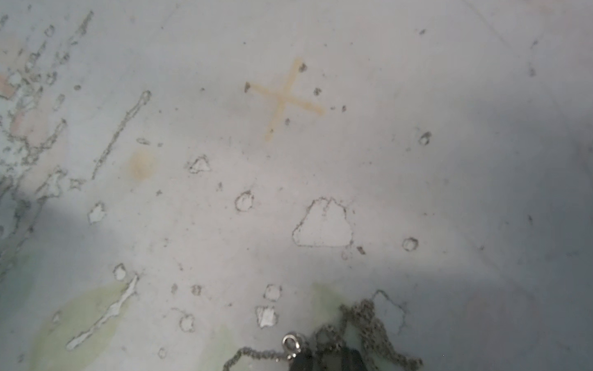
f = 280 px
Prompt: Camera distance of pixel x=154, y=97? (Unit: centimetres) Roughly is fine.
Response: 12 centimetres

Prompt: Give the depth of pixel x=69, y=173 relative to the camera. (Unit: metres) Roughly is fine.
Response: 0.13 metres

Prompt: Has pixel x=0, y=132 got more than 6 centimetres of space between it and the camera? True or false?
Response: true

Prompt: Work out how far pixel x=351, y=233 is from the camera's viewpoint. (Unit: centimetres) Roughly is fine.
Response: 10 centimetres

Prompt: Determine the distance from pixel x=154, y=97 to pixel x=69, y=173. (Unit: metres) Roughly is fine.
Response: 0.05 metres

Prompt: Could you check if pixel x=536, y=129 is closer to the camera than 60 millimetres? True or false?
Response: false

